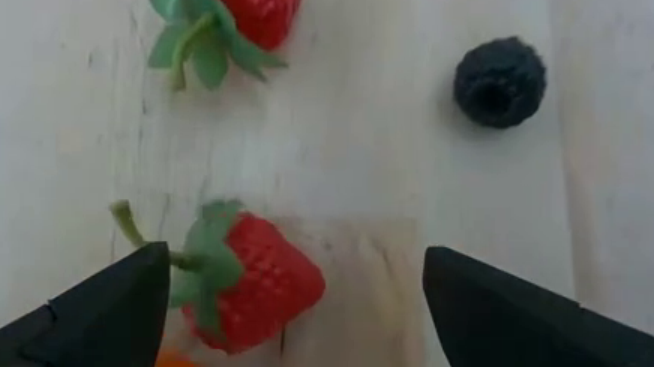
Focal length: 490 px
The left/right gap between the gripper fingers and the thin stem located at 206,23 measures 2.2 centimetres to the left.
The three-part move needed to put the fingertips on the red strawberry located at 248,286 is 1.2 centimetres to the left, 0.3 centimetres down and 0.5 centimetres back.
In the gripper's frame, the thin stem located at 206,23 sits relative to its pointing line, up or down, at 5.1 centimetres up.
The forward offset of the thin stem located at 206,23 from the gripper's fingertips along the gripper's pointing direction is 2.6 centimetres.
